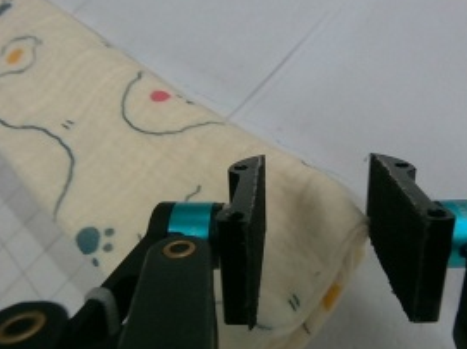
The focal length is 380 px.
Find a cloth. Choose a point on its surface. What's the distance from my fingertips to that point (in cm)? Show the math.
Where the fingertips would meet: pixel (307, 201), depth ≈ 11.2 cm
Cloth: pixel (112, 146), depth ≈ 14.1 cm
Ahead = object depth - fingertip depth = 14.1 - 11.2 = 2.9 cm
Right of the fingertips ≈ -7.1 cm
Down from the fingertips ≈ -1.9 cm
Straight-line distance = √(ahead² + right² + down²) = √(2.9² + (-7.1)² + (-1.9)²) = 7.9 cm
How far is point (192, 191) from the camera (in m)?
0.114
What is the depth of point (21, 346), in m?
0.047
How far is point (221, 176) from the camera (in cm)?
11.3
